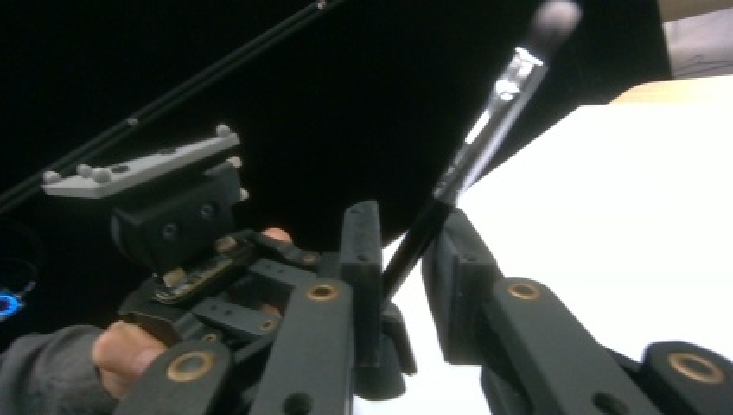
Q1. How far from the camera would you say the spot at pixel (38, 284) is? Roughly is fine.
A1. I'd estimate 112 centimetres.

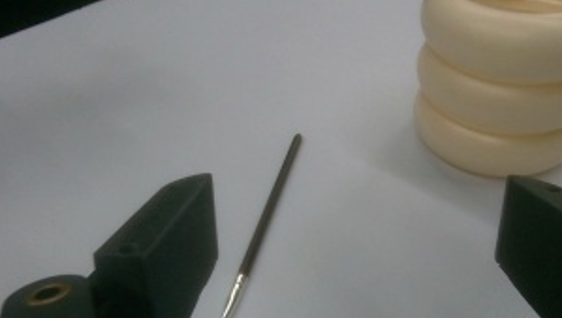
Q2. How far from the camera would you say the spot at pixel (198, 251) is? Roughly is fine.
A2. I'd estimate 9 centimetres.

